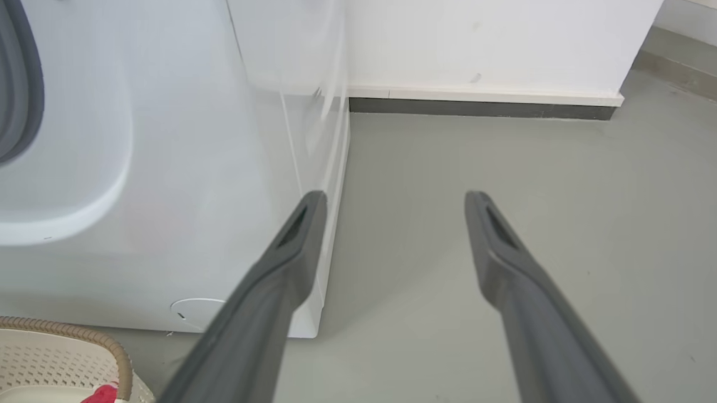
Which would the camera see as farther away: the spot at x=219, y=352 or the spot at x=179, y=257?
Answer:
The spot at x=179, y=257.
Depth-wise, how much farther is the spot at x=703, y=158 than the spot at x=428, y=274? Round it.
Answer:
0.16 metres.
What depth does the camera see the spot at x=430, y=195 at? Round it.
Answer:
0.71 metres.
i need the depth for the spot at x=705, y=342
Round it.
Answer:
0.47 metres.
the camera and the spot at x=160, y=87 less than 0.091 metres apart? Yes or no?
Answer:
No.
Tell me how far it is between the spot at x=160, y=87 and the spot at x=430, y=195. Round it.
Answer:
0.56 metres.
